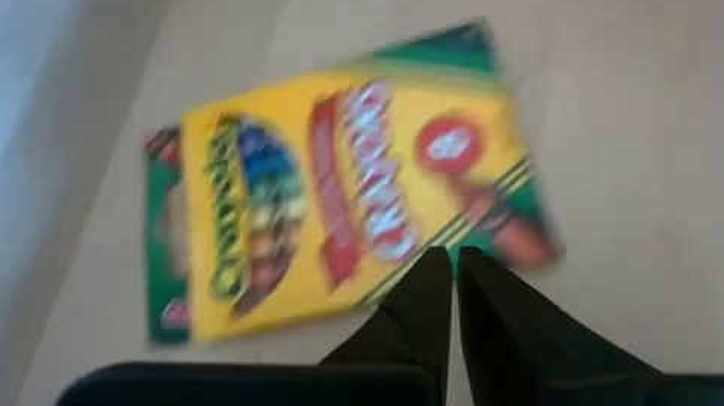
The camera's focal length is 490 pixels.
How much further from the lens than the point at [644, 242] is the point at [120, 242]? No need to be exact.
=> 5cm
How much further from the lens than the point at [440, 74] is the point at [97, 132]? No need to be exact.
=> 5cm
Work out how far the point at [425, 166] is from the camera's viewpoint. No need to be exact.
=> 14cm
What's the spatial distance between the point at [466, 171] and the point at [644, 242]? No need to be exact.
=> 5cm
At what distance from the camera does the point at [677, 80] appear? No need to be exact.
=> 14cm
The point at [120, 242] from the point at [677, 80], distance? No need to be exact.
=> 19cm
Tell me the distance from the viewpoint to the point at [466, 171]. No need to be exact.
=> 14cm
